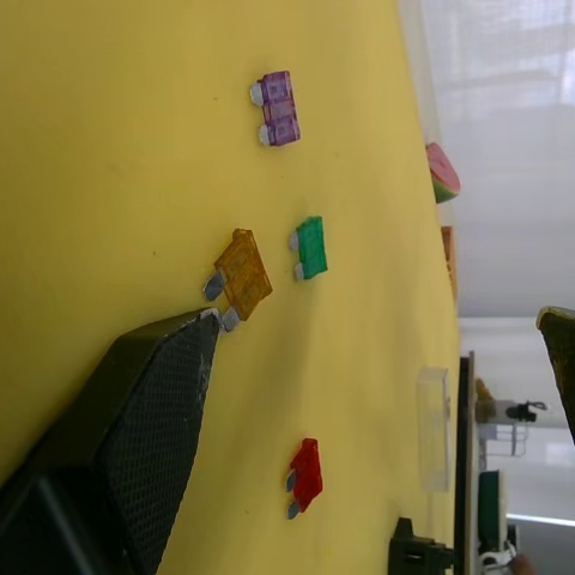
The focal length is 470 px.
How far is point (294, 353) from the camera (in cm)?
14.1
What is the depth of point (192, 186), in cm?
9.9
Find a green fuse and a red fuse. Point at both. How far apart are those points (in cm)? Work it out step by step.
Green fuse: pixel (309, 247), depth ≈ 14.9 cm
Red fuse: pixel (304, 473), depth ≈ 14.2 cm
Difference in the image plane ≈ 7.0 cm
Depth difference = 14.9 - 14.2 = 0.7 cm
Total distance = √(difference in the image plane² + depth difference²) = √(7.0² + 0.7²) = 7.0 cm
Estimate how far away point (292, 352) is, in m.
0.141
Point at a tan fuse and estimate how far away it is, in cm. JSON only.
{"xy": [240, 273], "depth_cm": 11.2}
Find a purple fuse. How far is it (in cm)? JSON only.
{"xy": [276, 106], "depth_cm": 12.6}
